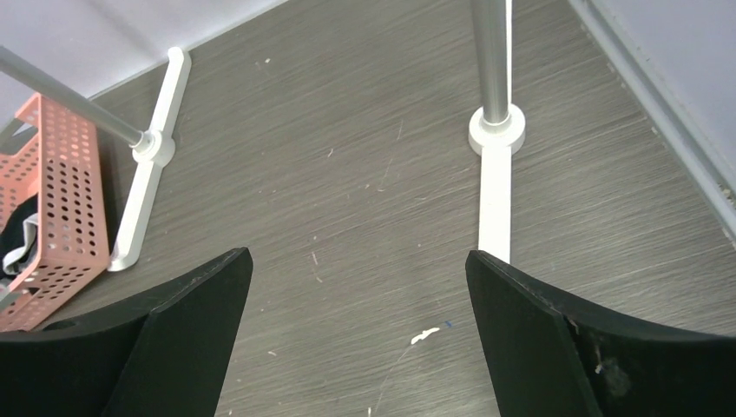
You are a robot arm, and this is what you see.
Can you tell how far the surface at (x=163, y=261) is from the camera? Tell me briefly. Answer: Close to 0.505 meters.
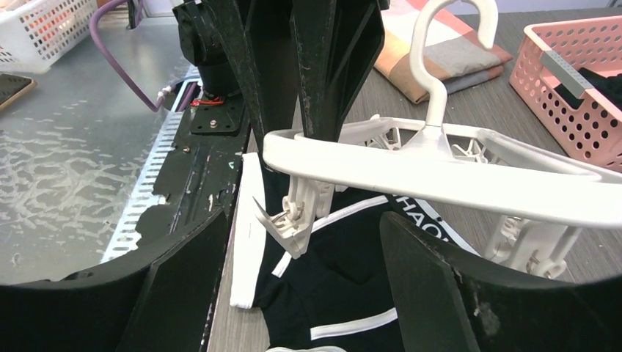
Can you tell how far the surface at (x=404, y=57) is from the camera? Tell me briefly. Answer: Close to 0.466 meters.
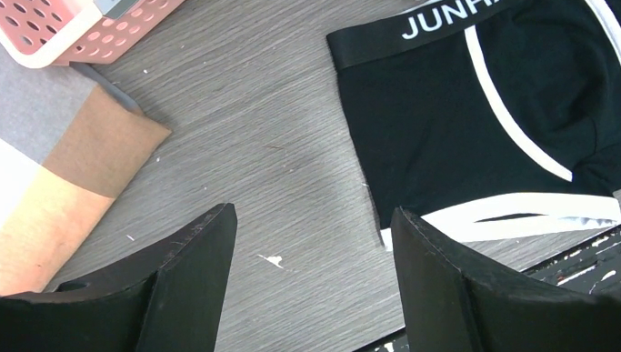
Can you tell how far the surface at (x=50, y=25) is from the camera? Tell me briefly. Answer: Close to 0.286 meters.
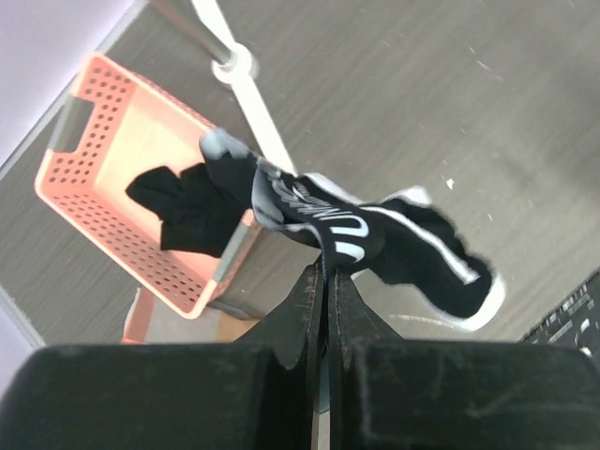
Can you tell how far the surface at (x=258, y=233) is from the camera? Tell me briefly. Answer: Close to 0.560 meters.
